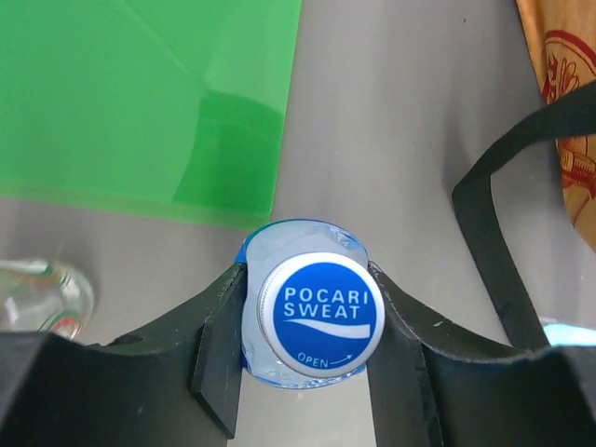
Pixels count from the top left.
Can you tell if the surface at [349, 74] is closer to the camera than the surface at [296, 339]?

No.

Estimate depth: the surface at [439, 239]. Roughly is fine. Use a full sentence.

The z-distance from the camera to the surface at [439, 239] is 31cm.

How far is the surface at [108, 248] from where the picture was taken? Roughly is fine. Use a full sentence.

The camera sees the surface at [108, 248] at a depth of 29cm.

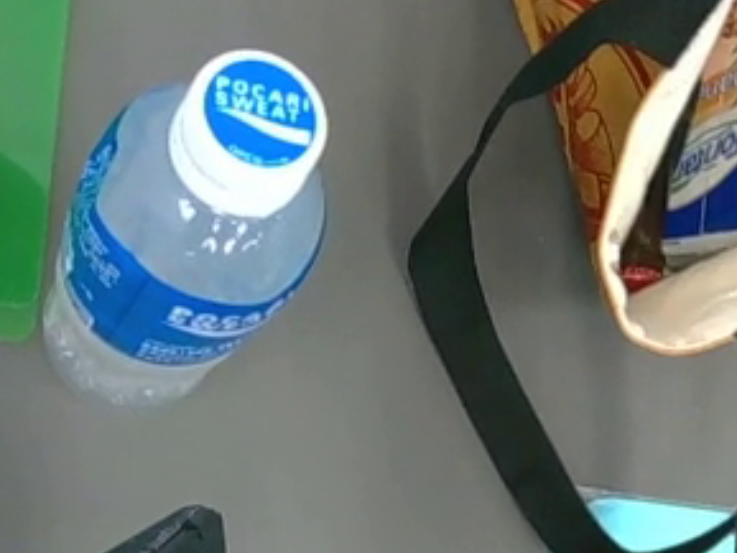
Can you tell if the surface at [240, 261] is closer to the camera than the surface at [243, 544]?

Yes.

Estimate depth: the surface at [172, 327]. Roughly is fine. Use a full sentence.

The z-distance from the camera to the surface at [172, 327] is 27cm.

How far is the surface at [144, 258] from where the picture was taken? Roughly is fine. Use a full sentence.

The camera sees the surface at [144, 258] at a depth of 25cm.

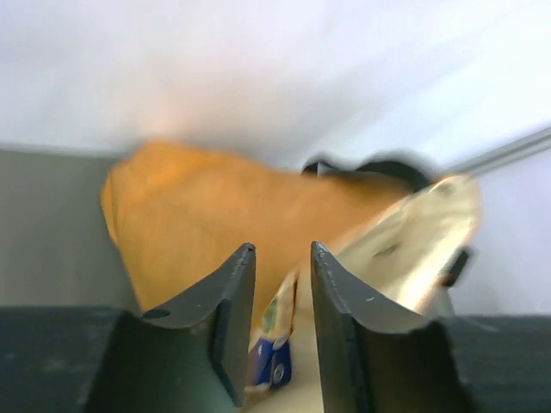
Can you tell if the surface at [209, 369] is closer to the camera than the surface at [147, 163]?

Yes.

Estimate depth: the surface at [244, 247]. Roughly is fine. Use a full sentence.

The z-distance from the camera to the surface at [244, 247] is 14cm.

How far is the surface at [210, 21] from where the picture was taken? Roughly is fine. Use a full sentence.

The camera sees the surface at [210, 21] at a depth of 24cm.

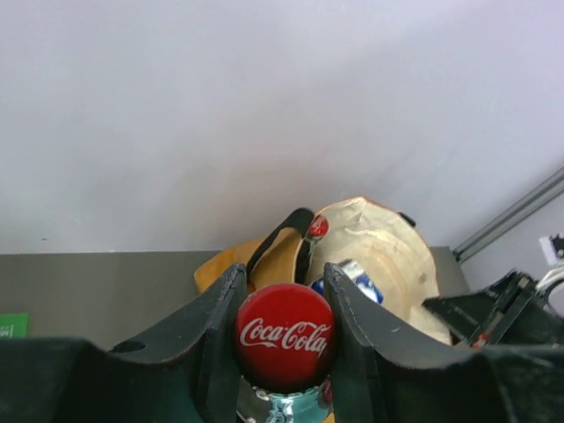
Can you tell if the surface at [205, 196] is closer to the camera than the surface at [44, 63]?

No.

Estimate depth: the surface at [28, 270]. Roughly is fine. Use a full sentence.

The z-distance from the camera to the surface at [28, 270] is 56cm.

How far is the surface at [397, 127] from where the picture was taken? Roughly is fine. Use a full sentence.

The camera sees the surface at [397, 127] at a depth of 53cm.

